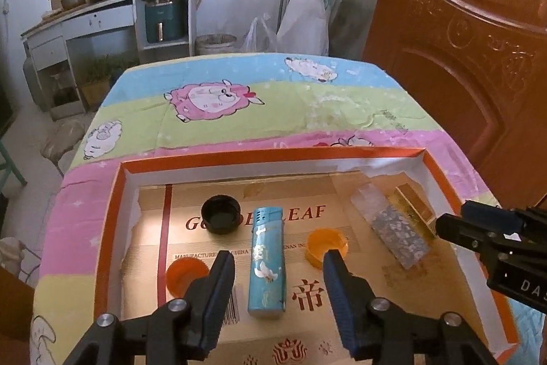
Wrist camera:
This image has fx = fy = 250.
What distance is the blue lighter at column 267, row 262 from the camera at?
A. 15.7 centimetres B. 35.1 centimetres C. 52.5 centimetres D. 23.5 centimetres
A
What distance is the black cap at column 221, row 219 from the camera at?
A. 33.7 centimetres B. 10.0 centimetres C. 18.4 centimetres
C
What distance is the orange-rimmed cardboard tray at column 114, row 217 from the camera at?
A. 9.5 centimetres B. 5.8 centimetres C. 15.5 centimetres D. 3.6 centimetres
C
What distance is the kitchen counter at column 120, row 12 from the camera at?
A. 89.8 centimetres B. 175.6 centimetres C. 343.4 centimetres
A
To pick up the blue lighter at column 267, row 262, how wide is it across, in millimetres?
22 millimetres.
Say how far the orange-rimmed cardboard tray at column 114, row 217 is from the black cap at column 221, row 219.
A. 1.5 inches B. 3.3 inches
B
